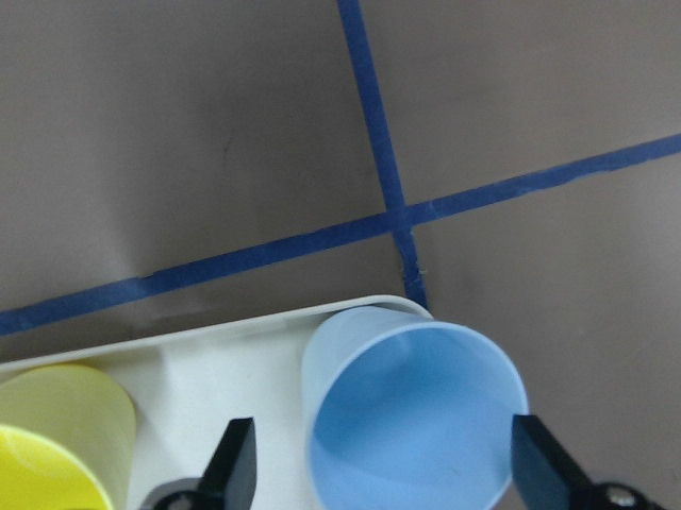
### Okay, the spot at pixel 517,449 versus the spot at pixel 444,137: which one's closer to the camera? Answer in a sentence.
That would be the spot at pixel 517,449.

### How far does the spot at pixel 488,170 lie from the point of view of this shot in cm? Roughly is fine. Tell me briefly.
26 cm from the camera.

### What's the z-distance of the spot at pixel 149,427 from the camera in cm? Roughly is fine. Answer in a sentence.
It's 23 cm away.

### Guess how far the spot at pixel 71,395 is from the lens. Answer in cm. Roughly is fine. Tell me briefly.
Somewhere near 19 cm.

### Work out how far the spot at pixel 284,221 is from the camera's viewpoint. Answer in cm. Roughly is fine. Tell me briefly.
Looks like 24 cm.

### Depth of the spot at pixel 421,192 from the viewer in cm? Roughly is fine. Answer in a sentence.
It's 25 cm away.

